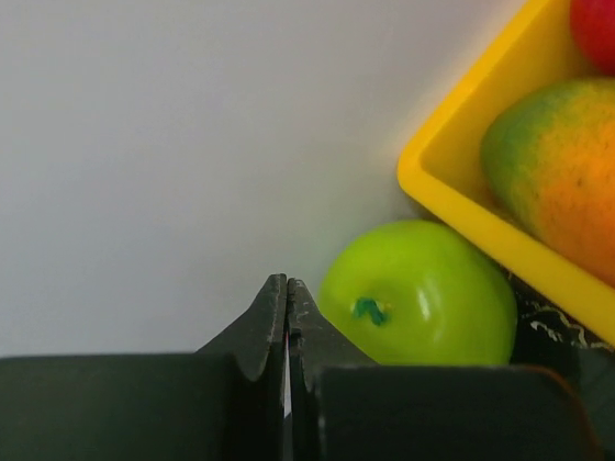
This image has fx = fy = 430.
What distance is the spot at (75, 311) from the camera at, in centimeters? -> 17.5 centimeters.
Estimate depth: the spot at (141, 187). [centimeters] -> 16.1 centimeters.
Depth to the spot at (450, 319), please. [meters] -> 0.144 meters.
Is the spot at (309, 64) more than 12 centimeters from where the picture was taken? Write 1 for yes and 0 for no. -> 1
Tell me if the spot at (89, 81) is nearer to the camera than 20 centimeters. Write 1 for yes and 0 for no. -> 1
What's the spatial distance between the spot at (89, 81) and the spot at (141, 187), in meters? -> 0.041 meters.
